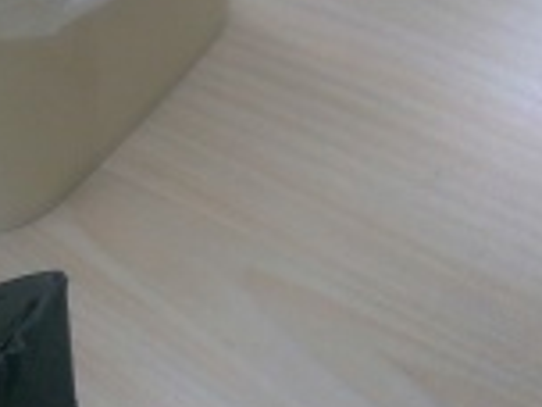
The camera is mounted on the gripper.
Prompt: What's the camera's distance to point (x=461, y=33)?
Response: 11.4 inches

Prompt: At what distance from the camera does point (x=205, y=262) appear?
Response: 8.8 inches

Prompt: Say the depth of point (x=383, y=373).
Response: 7.9 inches

Prompt: Point (x=404, y=383) — depth?
Response: 7.8 inches

Prompt: Estimate the camera's range to point (x=369, y=294).
Response: 8.5 inches

